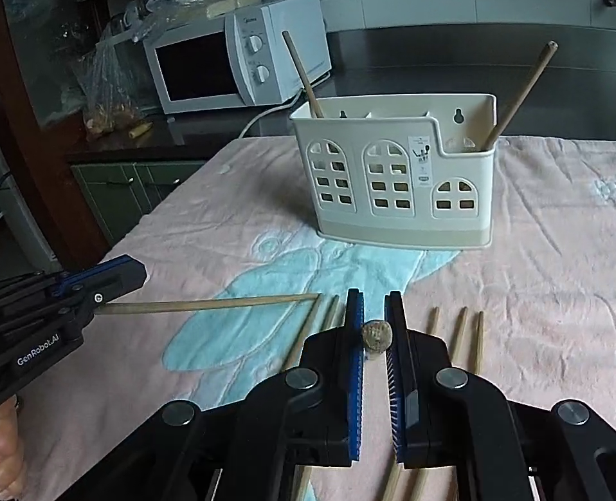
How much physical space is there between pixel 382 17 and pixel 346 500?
1136 mm

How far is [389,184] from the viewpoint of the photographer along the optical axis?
1.195 ft

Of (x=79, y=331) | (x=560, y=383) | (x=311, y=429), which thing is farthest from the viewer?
(x=560, y=383)

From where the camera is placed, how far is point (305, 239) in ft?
1.50

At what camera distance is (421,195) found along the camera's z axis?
1.176ft

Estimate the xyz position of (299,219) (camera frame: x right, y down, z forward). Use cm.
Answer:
(-1.1, -3.8, 49.0)

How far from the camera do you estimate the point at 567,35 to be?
76.6cm

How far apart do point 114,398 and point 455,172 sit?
38.4 cm

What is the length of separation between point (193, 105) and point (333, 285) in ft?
2.76

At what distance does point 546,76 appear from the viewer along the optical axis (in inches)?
30.54

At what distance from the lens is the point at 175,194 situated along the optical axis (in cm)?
62.8

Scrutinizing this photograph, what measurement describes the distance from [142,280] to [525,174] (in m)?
0.46

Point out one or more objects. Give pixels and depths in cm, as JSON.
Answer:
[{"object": "cream utensil holder", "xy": [399, 177], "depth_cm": 35.5}, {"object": "pink towel", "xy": [594, 280], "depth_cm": 29.6}, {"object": "white microwave", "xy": [235, 62], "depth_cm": 84.8}]

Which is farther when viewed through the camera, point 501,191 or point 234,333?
point 501,191

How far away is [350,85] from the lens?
0.96 metres

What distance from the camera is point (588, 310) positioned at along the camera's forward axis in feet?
0.90

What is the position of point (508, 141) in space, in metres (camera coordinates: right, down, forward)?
(0.300, -0.160, 0.524)

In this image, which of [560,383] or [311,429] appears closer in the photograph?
[311,429]
